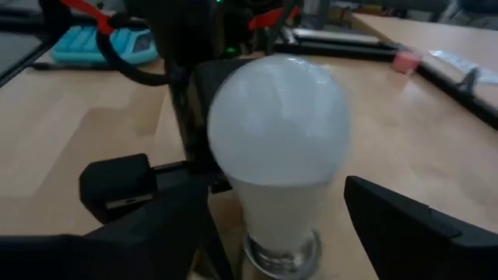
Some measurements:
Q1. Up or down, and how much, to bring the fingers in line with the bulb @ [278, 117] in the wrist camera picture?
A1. 32 millimeters up

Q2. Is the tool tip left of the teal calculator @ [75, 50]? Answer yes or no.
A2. no

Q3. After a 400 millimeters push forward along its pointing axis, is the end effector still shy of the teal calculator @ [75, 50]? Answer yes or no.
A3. no

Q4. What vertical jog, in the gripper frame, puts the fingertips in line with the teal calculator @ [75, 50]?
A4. 51 millimeters up

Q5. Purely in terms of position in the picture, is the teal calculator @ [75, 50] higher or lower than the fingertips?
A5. higher

